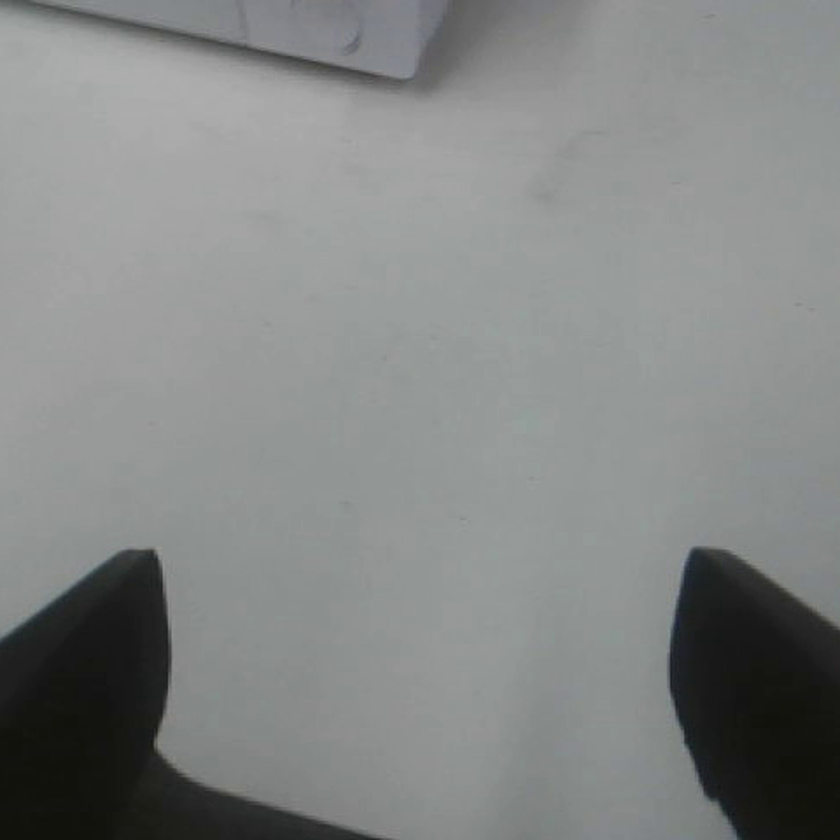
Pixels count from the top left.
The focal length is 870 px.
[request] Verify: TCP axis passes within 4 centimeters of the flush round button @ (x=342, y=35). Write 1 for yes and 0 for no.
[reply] 0
